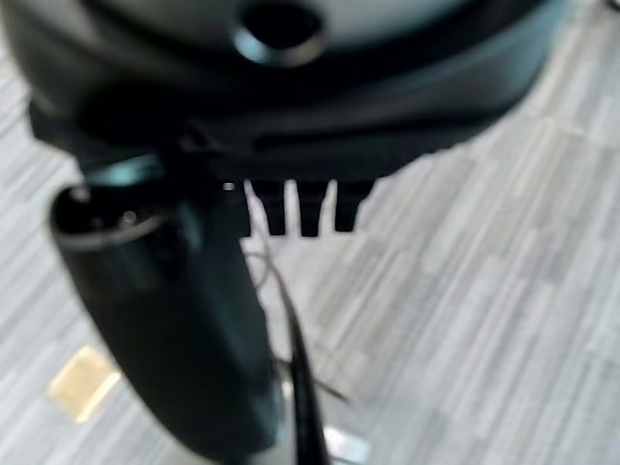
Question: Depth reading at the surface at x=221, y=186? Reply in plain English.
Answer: I'd estimate 0.071 metres.

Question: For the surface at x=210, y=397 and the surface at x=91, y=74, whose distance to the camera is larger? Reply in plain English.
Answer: My answer is the surface at x=210, y=397.

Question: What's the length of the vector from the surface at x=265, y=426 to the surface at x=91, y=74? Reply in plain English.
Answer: 0.090 metres

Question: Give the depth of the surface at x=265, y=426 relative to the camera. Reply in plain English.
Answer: Its depth is about 0.083 metres.

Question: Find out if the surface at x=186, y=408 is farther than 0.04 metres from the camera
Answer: yes

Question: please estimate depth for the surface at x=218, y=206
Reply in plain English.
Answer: Estimated at 0.067 metres.

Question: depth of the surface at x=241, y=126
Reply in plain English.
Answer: I'd say 0.055 metres.

